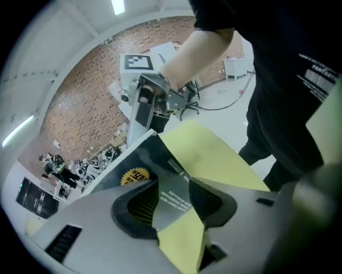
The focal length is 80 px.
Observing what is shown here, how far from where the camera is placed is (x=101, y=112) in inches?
68.91

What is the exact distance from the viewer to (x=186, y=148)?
0.281 metres

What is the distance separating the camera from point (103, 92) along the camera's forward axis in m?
1.509

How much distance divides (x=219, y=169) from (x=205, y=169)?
0.130 feet

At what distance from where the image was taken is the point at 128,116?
181.6 centimetres

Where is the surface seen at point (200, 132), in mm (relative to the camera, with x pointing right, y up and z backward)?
(108, 17, -308)

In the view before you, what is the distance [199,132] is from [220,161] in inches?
5.62

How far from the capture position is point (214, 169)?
0.200 m

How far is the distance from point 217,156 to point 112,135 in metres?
2.877

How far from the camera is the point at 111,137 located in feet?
7.283

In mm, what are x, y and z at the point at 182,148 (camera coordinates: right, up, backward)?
(35, -40, -286)

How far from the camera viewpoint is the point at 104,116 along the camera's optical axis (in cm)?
182.8

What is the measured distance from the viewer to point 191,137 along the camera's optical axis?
1.016ft

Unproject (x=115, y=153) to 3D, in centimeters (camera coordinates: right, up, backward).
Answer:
(-145.4, -41.4, -176.4)

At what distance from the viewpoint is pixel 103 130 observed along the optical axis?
6.636 ft
